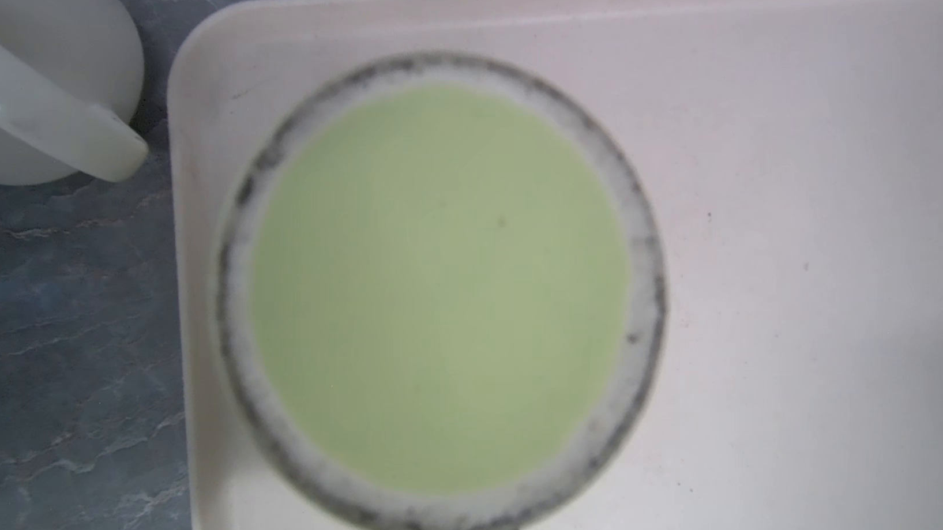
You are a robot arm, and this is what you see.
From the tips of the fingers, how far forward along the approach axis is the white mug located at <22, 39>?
6 cm

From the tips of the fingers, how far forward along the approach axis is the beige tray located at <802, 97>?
13 cm

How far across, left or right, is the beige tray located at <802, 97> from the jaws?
Right 15 cm

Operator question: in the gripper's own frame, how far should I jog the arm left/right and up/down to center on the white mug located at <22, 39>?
Left 12 cm, up 10 cm

